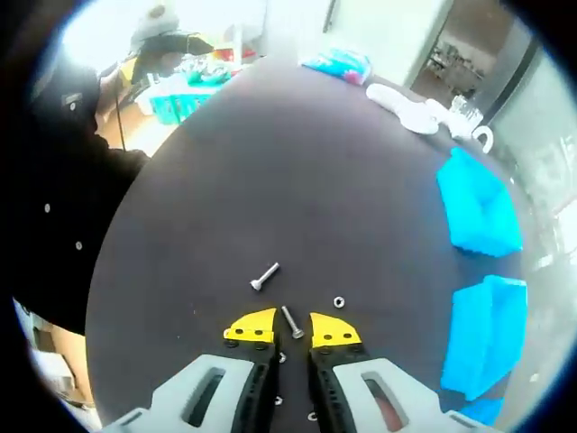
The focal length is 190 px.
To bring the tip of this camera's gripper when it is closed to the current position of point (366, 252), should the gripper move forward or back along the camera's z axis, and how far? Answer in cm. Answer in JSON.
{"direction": "forward", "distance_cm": 2.4}

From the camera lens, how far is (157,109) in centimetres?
103.7

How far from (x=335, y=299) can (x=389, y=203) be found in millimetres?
108

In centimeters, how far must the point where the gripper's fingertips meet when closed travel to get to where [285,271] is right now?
3.0

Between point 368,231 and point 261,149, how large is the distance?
0.428 feet

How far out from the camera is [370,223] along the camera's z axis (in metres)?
0.16

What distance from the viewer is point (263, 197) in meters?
0.16

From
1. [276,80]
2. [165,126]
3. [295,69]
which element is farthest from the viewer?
[165,126]

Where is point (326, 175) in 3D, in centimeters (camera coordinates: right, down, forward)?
(2.7, -4.5, 17.8)

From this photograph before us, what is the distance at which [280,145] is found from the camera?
0.614ft

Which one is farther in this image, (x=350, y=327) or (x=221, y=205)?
(x=221, y=205)

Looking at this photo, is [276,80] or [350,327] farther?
[276,80]

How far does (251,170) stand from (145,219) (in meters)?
0.11

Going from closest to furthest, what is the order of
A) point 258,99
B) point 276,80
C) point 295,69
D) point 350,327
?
point 350,327
point 258,99
point 276,80
point 295,69

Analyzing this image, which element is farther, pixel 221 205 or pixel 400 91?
pixel 400 91

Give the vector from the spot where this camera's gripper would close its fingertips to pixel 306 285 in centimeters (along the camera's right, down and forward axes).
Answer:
(-0.5, -0.9, 0.7)

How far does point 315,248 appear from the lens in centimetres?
14.7

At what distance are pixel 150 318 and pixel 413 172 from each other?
1.026 feet

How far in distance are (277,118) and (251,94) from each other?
7.7 centimetres

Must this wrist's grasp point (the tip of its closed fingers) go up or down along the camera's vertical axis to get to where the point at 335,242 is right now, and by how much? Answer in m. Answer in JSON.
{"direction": "up", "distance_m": 0.039}

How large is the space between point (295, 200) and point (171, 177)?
127 millimetres

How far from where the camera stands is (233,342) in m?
0.07

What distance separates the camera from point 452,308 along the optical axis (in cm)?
13.6

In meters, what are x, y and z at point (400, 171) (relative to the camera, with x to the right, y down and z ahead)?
(0.121, -0.060, 0.198)

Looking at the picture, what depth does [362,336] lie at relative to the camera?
12.2 cm

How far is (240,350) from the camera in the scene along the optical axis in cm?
6.3

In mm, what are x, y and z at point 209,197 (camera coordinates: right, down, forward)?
(-77, -22, 153)
